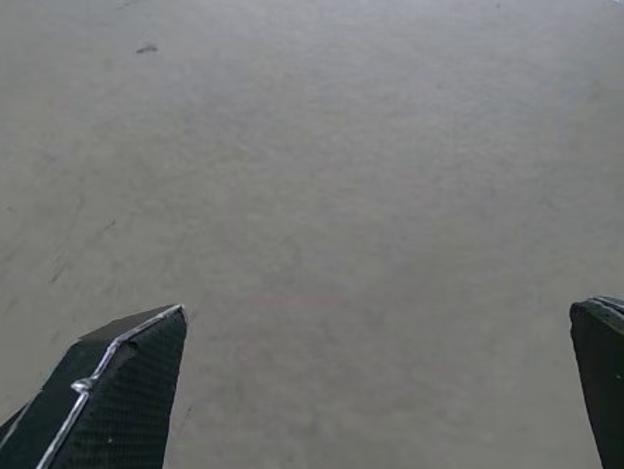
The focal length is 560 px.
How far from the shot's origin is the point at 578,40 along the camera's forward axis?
25.0 cm

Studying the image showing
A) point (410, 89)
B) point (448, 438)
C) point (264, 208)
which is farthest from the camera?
point (410, 89)

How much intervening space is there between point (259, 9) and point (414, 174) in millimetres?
128

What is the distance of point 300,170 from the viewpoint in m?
0.21

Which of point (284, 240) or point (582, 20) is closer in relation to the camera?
point (284, 240)

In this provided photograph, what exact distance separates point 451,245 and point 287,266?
0.06 meters

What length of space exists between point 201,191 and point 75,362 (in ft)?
0.45

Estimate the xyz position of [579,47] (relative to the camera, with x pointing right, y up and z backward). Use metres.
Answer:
(0.120, 0.084, -0.247)

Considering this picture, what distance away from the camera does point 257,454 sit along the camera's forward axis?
15.0 centimetres

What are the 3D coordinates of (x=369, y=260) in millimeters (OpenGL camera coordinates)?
(19, -9, -186)

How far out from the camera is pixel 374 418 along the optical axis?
0.507ft

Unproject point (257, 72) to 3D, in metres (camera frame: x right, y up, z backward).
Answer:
(-0.024, 0.070, -0.246)

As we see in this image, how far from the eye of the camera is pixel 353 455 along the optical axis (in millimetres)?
149

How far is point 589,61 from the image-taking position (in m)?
0.24

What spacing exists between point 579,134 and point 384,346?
0.396 feet

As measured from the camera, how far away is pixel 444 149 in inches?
8.31

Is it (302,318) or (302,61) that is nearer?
(302,318)

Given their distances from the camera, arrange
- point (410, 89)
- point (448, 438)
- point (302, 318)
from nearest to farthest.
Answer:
point (448, 438) → point (302, 318) → point (410, 89)

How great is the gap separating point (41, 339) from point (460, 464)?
129 mm

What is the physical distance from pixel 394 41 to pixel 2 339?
0.652ft

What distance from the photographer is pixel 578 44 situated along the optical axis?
9.78 inches

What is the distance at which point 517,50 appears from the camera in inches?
9.69

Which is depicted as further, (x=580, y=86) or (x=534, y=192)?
(x=580, y=86)
